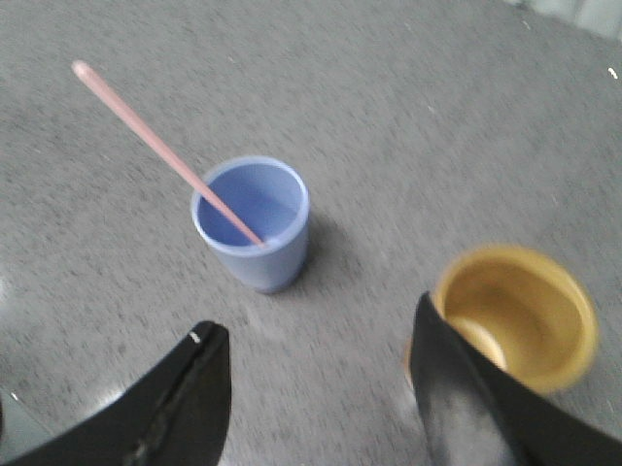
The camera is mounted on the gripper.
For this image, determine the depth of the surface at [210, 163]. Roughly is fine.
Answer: 47 centimeters
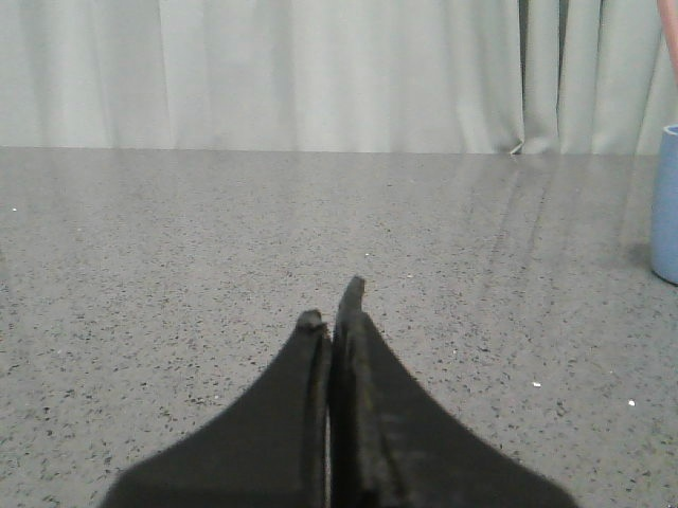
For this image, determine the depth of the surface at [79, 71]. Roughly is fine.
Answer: 73 centimeters
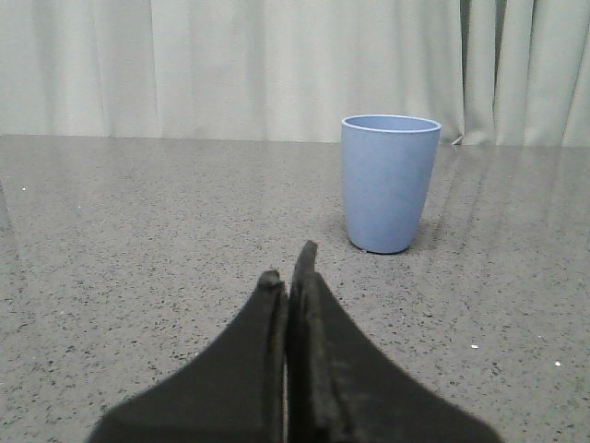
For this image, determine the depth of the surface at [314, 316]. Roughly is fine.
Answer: 9 centimeters
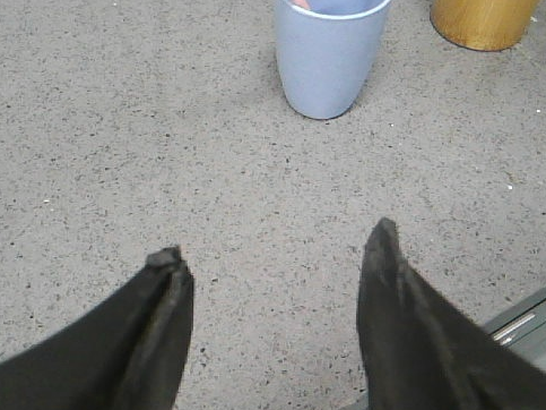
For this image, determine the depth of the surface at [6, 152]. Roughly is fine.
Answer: 39 centimeters
